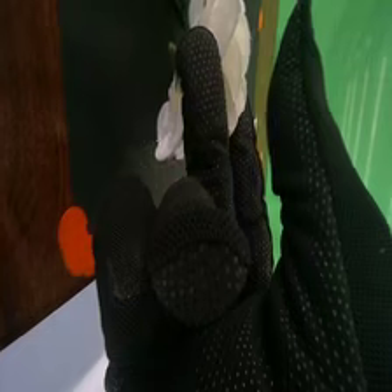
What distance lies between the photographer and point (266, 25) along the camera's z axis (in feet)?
1.204
